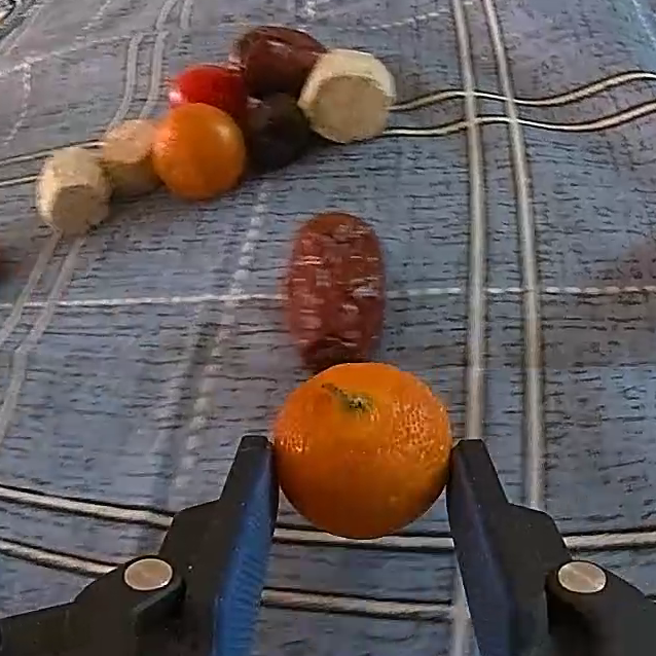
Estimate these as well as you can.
Question: open gripper how much for the orange near (363, 437)? Reply in plain English.
Answer: Looks like 3.2 centimetres.

